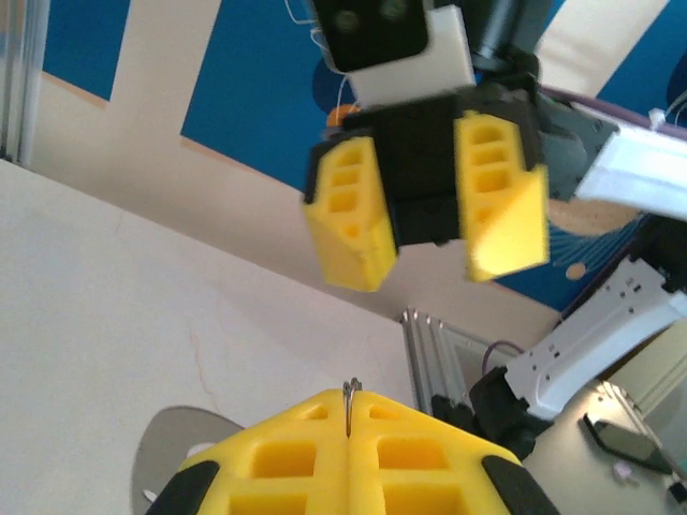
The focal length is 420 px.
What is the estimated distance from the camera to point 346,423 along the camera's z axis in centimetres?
7.5

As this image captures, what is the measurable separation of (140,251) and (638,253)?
24.32 inches

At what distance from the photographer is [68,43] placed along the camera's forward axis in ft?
1.96

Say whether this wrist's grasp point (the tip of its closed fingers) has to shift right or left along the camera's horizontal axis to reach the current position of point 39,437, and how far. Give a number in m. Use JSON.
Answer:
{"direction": "left", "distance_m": 0.264}

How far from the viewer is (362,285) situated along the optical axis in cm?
13.7

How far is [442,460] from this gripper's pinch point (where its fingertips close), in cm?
3.0

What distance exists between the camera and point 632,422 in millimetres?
877

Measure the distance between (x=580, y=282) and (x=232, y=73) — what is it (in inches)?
27.95

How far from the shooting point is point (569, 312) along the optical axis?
816 mm

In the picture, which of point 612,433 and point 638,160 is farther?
point 612,433

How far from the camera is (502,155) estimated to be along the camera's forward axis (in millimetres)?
141

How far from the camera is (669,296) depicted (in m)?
0.40

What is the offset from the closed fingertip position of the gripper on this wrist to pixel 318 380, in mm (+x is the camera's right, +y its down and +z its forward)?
(-36, 130, 470)

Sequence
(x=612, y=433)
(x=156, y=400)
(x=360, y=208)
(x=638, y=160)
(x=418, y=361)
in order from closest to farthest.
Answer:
(x=360, y=208) → (x=638, y=160) → (x=156, y=400) → (x=418, y=361) → (x=612, y=433)

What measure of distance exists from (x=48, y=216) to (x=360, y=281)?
60.2cm

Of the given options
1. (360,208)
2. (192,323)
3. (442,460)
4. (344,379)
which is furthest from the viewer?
(344,379)

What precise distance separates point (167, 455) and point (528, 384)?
0.39m

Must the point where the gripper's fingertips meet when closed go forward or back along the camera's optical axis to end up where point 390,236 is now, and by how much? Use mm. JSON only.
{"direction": "forward", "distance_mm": 96}

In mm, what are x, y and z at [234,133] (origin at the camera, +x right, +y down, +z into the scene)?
(-172, -193, 661)

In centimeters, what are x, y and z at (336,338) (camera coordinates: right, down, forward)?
(-1.2, 12.6, 65.0)

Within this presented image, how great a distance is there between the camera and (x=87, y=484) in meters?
0.35

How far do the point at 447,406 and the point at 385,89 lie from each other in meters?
0.54

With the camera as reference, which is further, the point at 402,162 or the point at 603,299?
the point at 603,299

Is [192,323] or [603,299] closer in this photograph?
[603,299]

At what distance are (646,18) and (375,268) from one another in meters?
0.68

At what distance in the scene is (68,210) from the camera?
59.8 cm

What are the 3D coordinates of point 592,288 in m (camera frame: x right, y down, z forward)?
(0.464, 0.059, 0.785)
